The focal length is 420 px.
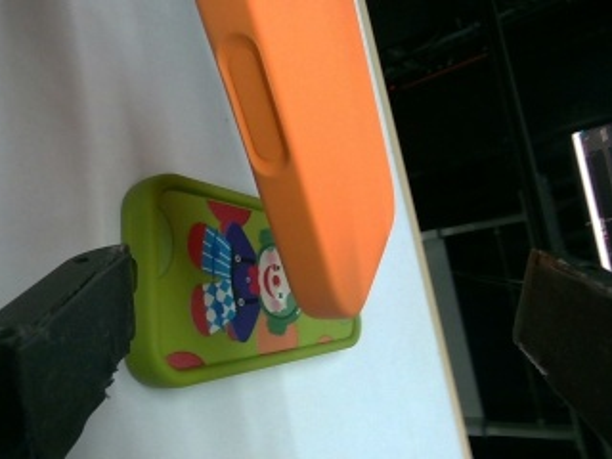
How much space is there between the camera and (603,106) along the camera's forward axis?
3.951 ft

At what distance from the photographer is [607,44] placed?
1.284 metres

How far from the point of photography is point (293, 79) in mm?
75

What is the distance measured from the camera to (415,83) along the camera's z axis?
1551 millimetres

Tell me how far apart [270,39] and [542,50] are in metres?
1.599

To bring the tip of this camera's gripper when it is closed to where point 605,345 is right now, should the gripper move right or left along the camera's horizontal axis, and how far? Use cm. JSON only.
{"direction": "right", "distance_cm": 4.7}

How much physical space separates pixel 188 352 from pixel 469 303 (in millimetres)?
1586

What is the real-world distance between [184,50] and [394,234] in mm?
247

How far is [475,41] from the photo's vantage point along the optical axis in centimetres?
144.1

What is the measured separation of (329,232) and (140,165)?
9.8 centimetres

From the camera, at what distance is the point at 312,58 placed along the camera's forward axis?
0.086 metres

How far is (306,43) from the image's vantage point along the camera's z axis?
0.276ft

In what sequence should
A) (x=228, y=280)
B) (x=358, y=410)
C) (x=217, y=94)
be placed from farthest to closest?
(x=358, y=410), (x=217, y=94), (x=228, y=280)

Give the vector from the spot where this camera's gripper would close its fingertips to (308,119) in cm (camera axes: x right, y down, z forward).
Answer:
(-0.2, -3.0, -3.3)

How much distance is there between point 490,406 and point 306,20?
171.6cm

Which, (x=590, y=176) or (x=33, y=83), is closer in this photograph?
(x=33, y=83)

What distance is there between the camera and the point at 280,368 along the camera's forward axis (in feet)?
0.645

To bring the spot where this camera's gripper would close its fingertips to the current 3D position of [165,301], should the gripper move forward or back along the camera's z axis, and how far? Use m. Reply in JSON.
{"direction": "forward", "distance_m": 0.022}

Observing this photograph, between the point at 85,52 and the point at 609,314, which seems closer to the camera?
the point at 609,314

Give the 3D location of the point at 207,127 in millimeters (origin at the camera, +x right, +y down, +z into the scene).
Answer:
(-45, -47, 187)

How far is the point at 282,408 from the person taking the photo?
19.2cm

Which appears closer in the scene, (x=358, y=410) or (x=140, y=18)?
(x=140, y=18)

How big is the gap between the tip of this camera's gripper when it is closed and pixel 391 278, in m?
0.241

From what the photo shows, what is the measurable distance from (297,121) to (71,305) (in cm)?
4.8

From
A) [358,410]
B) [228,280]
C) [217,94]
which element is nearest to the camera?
[228,280]

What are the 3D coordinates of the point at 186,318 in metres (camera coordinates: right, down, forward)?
(-0.041, 0.031, 0.141)

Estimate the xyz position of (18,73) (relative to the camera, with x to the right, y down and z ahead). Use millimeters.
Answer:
(-86, -47, 119)
